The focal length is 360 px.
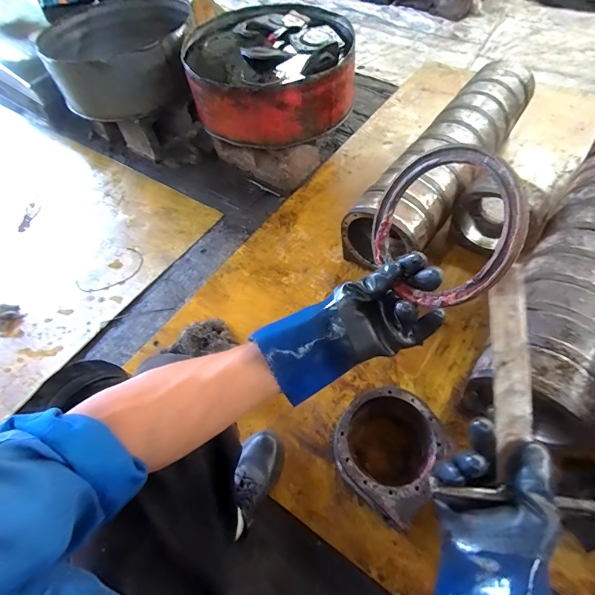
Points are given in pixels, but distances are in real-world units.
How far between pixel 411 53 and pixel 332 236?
1309mm

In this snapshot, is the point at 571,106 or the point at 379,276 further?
the point at 571,106

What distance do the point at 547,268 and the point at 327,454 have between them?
2.182 ft

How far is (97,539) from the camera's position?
1.258ft

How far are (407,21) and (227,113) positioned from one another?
5.038 ft

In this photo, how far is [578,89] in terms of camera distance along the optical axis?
1.526 metres

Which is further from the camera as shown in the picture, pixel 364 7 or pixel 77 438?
pixel 364 7

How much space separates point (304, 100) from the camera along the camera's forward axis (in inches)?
40.79

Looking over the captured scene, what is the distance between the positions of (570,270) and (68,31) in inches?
67.34

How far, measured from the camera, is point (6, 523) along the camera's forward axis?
23.1 centimetres

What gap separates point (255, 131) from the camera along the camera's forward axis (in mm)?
1110

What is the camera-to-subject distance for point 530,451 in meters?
0.327

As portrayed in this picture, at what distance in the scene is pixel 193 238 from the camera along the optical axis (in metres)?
1.184

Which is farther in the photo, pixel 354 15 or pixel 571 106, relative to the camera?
pixel 354 15

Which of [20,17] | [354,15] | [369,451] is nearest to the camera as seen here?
[369,451]

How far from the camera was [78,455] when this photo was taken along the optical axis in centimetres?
29.6

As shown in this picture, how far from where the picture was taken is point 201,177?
135.7 cm

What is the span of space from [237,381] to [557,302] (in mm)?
713

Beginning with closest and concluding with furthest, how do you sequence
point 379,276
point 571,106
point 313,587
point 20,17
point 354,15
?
1. point 379,276
2. point 313,587
3. point 571,106
4. point 20,17
5. point 354,15

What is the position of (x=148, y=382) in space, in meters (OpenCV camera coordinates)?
(-0.149, 0.085, 0.365)

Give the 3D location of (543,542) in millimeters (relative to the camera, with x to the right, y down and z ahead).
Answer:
(200, 199, 290)

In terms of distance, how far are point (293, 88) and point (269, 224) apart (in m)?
0.400

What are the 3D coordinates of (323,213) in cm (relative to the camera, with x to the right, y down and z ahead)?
(8.8, -28.6, 123.3)
